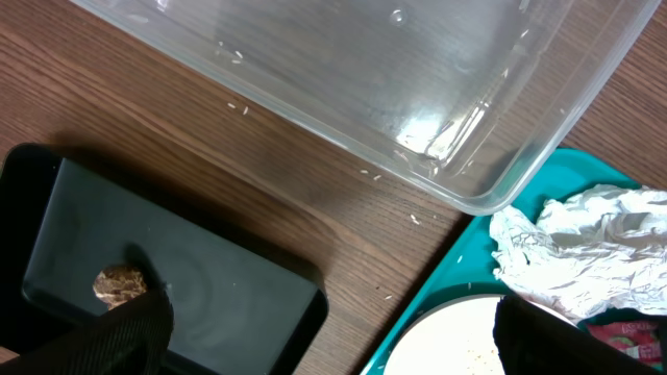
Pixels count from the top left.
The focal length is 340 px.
To bring the black tray at (79, 227) into line with the stationary gripper, toward which side of the picture should it be moved? right
How should the gripper move laterally to line up with the teal tray at (573, 171): to the right or to the left? right
Say the robot moves its gripper 0.27m forward in the direction it's pointing. Would the fingertips end up past where they'd be level with the teal tray at (573, 171)? yes
Is advancing the gripper 0.39m too little to take its fingertips up to the black tray at (79, 227)? no
